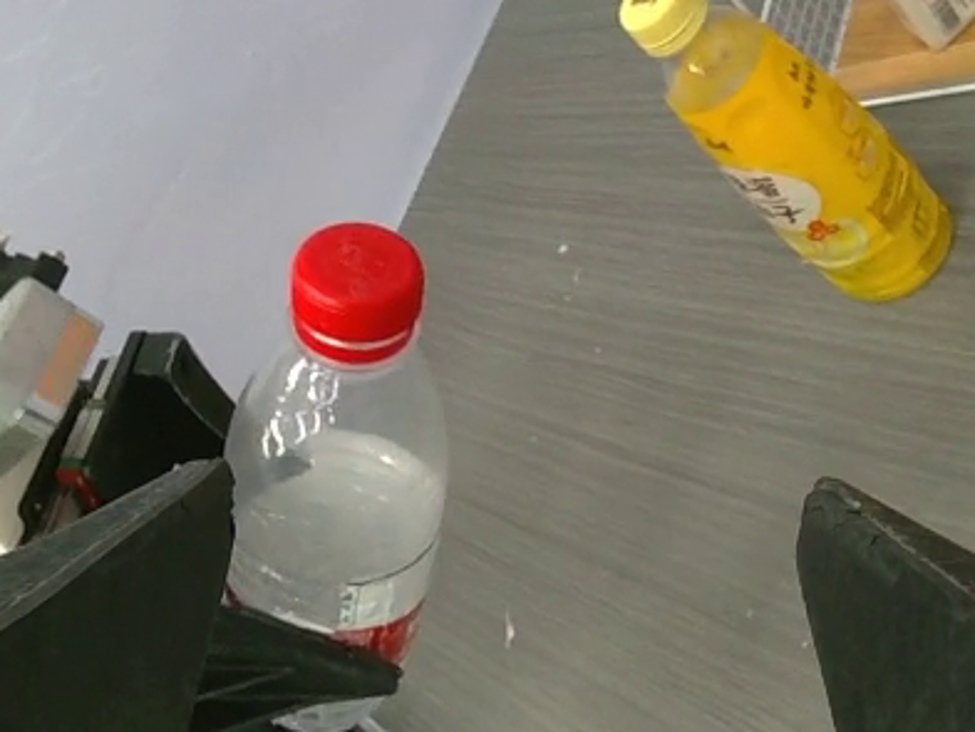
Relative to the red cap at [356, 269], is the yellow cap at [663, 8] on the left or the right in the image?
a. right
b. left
a
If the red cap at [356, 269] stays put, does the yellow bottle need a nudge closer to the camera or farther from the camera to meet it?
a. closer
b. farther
a
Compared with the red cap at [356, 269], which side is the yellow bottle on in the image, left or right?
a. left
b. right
b
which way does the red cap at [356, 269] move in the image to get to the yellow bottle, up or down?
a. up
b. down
a
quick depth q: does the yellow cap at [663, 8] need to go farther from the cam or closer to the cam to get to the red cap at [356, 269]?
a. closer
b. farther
a
